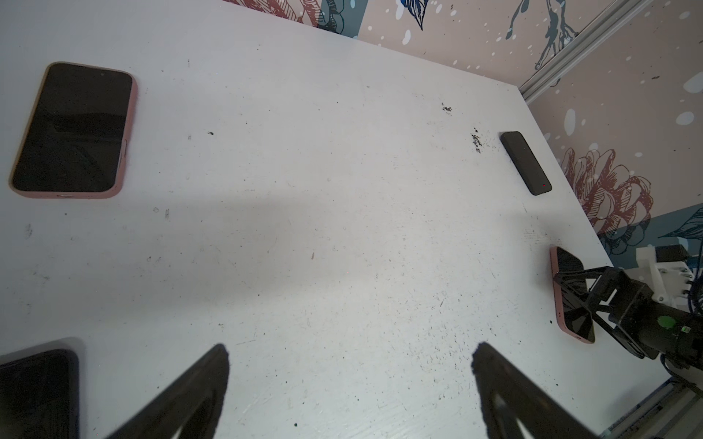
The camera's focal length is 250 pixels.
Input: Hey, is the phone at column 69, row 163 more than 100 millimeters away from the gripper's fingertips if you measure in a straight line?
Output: yes
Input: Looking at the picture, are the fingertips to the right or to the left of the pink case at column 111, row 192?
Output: right
